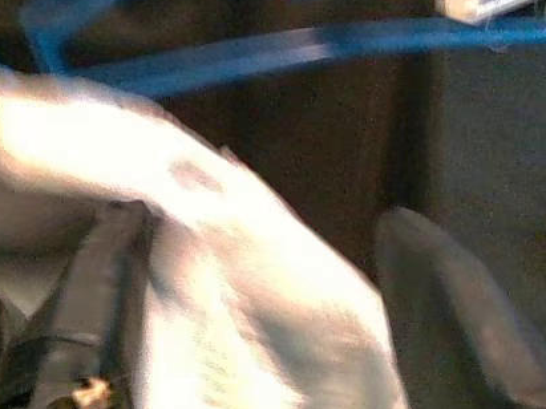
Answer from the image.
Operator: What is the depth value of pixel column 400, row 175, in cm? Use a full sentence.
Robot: From where the picture was taken, pixel column 400, row 175 is about 49.4 cm away.
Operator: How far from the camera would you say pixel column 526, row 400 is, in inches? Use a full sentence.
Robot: The camera is separated from pixel column 526, row 400 by 2.6 in.
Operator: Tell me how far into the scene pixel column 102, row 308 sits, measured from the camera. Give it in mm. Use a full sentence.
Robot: The z-distance from the camera to pixel column 102, row 308 is 70 mm.
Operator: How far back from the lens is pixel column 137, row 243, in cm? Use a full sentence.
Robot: The z-distance from the camera to pixel column 137, row 243 is 8.4 cm.
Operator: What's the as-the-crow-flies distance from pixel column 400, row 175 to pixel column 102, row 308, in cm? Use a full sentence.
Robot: Pixel column 102, row 308 lies at a distance from pixel column 400, row 175 of about 44.7 cm.
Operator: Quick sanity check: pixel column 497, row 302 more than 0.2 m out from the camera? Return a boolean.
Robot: false
